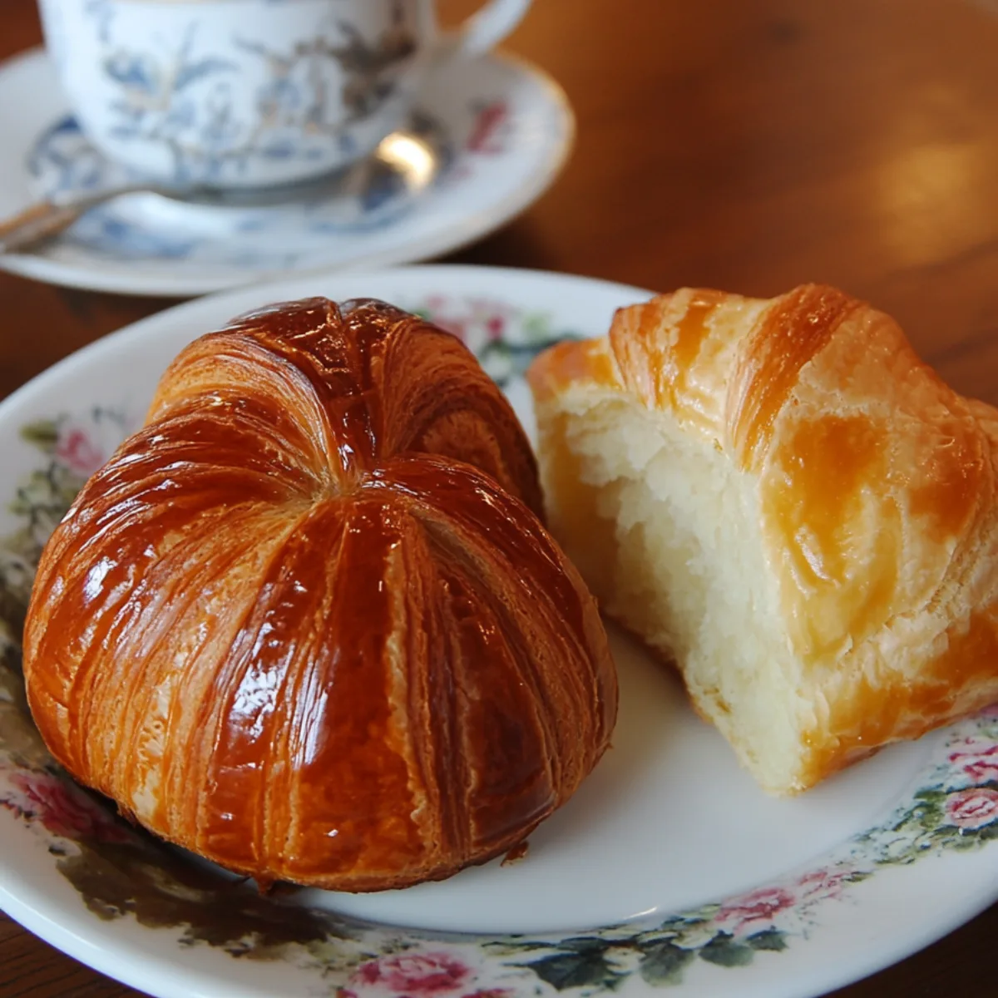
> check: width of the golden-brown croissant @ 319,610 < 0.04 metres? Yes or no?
No.
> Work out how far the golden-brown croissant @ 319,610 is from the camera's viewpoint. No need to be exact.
0.26 metres.
